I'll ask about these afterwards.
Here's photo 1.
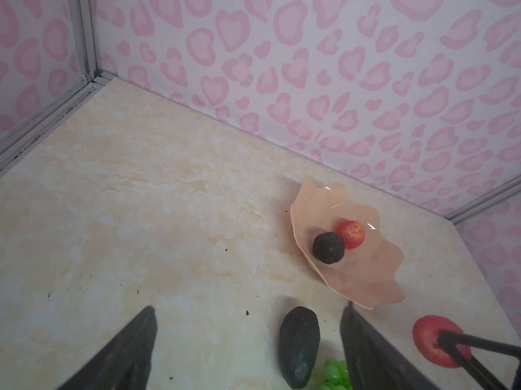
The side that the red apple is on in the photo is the right.
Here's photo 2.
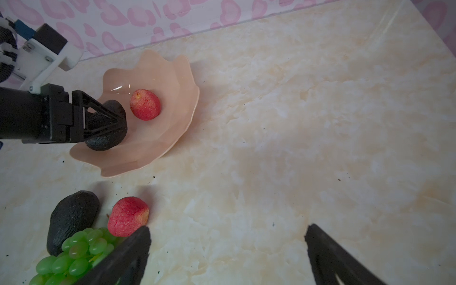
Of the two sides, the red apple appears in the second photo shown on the left.
